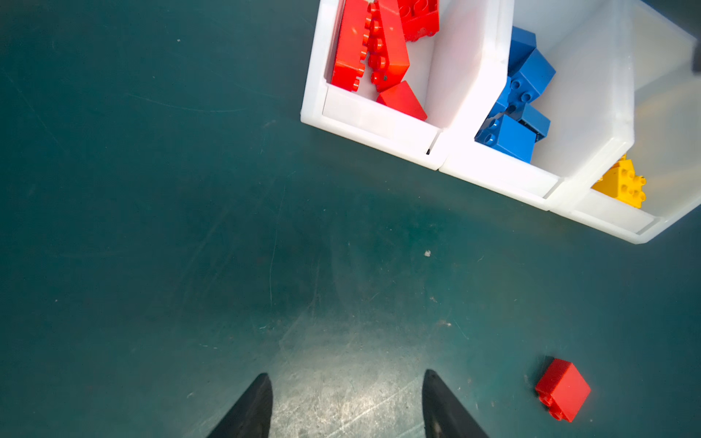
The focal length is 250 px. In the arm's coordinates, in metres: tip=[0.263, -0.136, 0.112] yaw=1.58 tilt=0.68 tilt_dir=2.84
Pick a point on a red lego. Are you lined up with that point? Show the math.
Red lego: pixel (563, 390)
Going straight down, the gripper lands at: (316, 318)
Offset right in the image ≈ 0.223 m
Offset up in the image ≈ -0.065 m
Image right, in the arm's axes = (cos(yaw), sin(yaw)) = (cos(1.58), sin(1.58)) = (-0.009, 1.000)
Image up, in the arm's axes = (-sin(yaw), cos(yaw)) = (-1.000, -0.009)
Move = offset right × image right + offset up × image up = 0.223 × (-0.009, 1.000) + (-0.065) × (-1.000, -0.009) = (0.063, 0.224) m
New position = tip + move = (0.263, -0.136) + (0.063, 0.224) = (0.326, 0.088) m
Length of the move = √(0.063² + 0.224²) = 0.233 m
Lined up (within 0.02 m)? 0.233 ≥ 0.02, so no
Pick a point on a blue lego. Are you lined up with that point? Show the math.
Blue lego: pixel (527, 114)
Going straight down, the gripper lands at: (316, 318)
Offset right in the image ≈ 0.184 m
Offset up in the image ≈ 0.166 m
Image right, in the arm's axes = (cos(yaw), sin(yaw)) = (cos(1.58), sin(1.58)) = (-0.009, 1.000)
Image up, in the arm's axes = (-sin(yaw), cos(yaw)) = (-1.000, -0.009)
Move = offset right × image right + offset up × image up = 0.184 × (-0.009, 1.000) + 0.166 × (-1.000, -0.009) = (-0.168, 0.183) m
New position = tip + move = (0.263, -0.136) + (-0.168, 0.183) = (0.095, 0.047) m
Length of the move = √((-0.168)² + 0.183²) = 0.248 m
Lined up (within 0.02 m)? 0.248 ≥ 0.02, so no
